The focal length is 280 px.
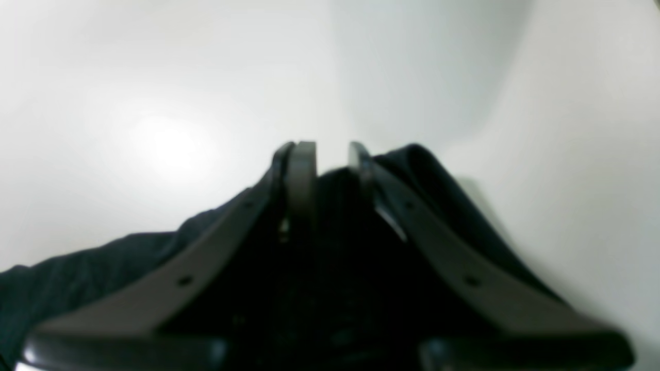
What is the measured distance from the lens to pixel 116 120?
0.200 meters

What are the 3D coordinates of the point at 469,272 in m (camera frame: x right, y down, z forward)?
(0.030, 0.018, 0.060)

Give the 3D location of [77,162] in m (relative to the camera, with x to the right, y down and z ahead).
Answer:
(-0.183, -0.017, 0.203)

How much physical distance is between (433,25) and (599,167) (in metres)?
0.125

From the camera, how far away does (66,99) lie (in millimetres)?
207

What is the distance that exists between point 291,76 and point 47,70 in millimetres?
193

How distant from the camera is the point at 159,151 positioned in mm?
194

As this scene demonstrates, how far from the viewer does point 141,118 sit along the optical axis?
0.198 meters

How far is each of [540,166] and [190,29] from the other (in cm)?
24.0

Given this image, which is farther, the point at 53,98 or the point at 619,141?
the point at 53,98

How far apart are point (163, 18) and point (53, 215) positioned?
6.40 inches

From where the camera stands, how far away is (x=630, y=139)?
15.3 cm

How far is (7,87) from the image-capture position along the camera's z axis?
0.215 meters

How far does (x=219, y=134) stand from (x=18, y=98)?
0.563ft

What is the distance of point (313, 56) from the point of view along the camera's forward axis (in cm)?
18.2

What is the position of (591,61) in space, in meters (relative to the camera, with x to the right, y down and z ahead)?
(0.148, -0.070, 0.157)

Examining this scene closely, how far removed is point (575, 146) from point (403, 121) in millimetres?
96

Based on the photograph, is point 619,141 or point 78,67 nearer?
point 619,141

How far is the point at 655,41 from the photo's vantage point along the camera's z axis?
15.3cm

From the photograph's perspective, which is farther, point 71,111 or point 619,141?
point 71,111

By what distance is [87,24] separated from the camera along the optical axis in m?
0.209
